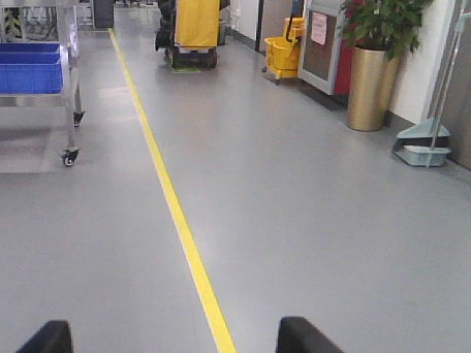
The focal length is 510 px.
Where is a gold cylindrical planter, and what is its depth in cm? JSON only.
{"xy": [373, 72], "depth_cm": 337.6}
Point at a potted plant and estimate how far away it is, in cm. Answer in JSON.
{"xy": [380, 28], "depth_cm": 324.8}
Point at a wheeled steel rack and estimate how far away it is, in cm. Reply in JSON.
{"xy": [68, 98], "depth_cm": 273.3}
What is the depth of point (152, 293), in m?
1.823
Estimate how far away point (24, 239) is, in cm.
213.4
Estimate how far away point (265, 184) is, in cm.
271.2
